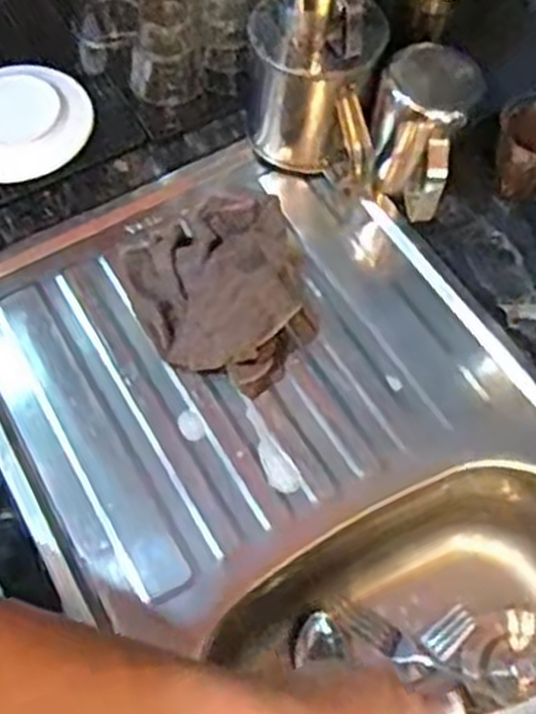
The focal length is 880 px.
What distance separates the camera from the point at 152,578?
62.5 cm

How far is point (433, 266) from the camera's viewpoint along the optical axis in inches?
32.09

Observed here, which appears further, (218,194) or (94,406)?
(218,194)

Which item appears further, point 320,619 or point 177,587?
point 320,619

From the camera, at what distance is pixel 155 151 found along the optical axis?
0.805 metres

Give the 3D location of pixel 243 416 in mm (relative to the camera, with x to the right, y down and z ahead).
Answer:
(-20, 46, 690)

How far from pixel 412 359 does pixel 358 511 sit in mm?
254

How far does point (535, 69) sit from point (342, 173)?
0.182m

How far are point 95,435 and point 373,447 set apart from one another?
0.696ft

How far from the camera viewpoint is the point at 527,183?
0.785 meters

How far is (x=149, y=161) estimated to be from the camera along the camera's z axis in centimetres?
80.2

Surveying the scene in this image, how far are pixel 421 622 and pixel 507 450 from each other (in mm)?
170

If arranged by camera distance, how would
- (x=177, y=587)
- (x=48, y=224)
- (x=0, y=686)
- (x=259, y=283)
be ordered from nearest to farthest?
(x=0, y=686) → (x=177, y=587) → (x=259, y=283) → (x=48, y=224)

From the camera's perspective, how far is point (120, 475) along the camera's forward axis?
663 mm

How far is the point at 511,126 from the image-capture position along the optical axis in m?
0.773

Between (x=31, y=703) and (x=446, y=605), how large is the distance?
39.8 cm

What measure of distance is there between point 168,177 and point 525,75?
321mm

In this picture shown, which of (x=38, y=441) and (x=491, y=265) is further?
(x=491, y=265)

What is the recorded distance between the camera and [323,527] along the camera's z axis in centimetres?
65.0

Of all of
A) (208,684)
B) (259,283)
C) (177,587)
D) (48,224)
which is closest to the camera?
(208,684)

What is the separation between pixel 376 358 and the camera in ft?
2.410

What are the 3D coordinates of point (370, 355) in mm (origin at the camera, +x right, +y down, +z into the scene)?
(83, -2, 735)

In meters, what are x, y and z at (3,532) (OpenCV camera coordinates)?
(-0.193, 0.128, 0.639)
